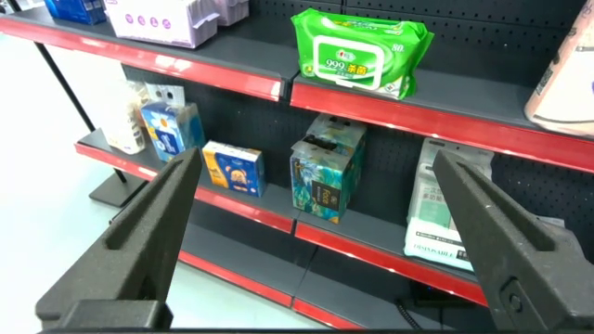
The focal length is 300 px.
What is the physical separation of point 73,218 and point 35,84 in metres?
1.265

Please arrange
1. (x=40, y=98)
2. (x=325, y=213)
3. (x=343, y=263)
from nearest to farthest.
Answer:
(x=325, y=213), (x=343, y=263), (x=40, y=98)

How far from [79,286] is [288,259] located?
3.396ft

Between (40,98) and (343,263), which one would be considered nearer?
(343,263)

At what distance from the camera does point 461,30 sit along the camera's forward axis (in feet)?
2.047

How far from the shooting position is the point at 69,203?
4.299 feet

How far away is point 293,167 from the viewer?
0.709 meters

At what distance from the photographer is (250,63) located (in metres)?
0.566

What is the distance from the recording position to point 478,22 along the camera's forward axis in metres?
0.605

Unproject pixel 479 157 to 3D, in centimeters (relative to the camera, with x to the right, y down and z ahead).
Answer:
(42.2, -3.2, 71.0)

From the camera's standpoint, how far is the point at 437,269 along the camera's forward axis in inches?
26.95

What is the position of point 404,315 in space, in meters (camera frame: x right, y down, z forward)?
(0.331, 0.451, 0.950)

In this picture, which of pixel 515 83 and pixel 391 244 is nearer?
pixel 515 83

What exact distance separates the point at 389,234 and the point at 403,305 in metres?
0.363

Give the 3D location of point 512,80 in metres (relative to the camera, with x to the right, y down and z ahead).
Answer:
(0.376, -0.158, 0.534)

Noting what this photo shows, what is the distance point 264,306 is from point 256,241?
22.0cm

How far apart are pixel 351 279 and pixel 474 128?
0.721m

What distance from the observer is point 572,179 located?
0.715 metres

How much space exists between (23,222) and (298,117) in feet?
4.026

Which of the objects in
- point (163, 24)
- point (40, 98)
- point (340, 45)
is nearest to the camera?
point (340, 45)

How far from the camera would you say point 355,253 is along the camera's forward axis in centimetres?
74.3

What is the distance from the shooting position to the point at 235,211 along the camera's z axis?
832mm

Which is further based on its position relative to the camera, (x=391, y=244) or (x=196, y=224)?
(x=196, y=224)
